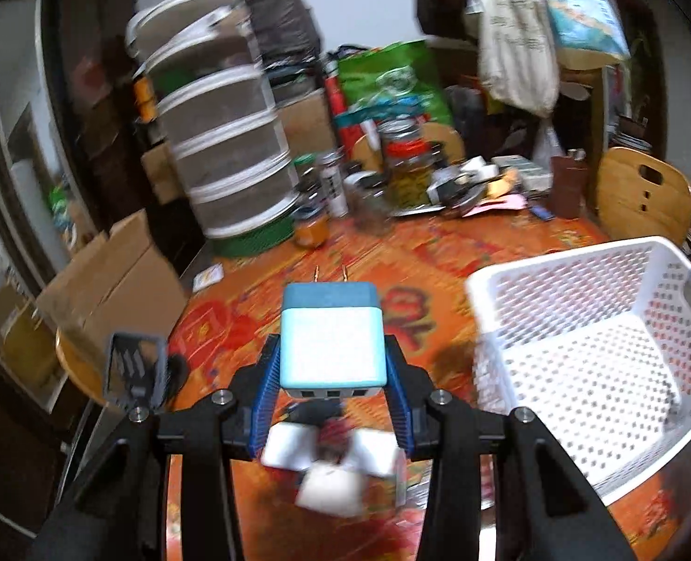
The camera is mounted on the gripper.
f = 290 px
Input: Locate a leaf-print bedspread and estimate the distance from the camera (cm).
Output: I can't tell, because I don't see any leaf-print bedspread.
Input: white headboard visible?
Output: no
Input: Is the spot at pixel [287, 385] or is the spot at pixel [214, 79] the farther one from the camera? Reply in plain English.
Output: Of the pair the spot at pixel [287, 385] and the spot at pixel [214, 79], the one farther out is the spot at pixel [214, 79].
Input: Depth order question: does the spot at pixel [124, 369] come after the spot at pixel [357, 118] going away from the camera?
Output: no
Input: At which pixel can you see a teal cube charger, and how far away, in cm?
Output: [329, 342], 10 cm
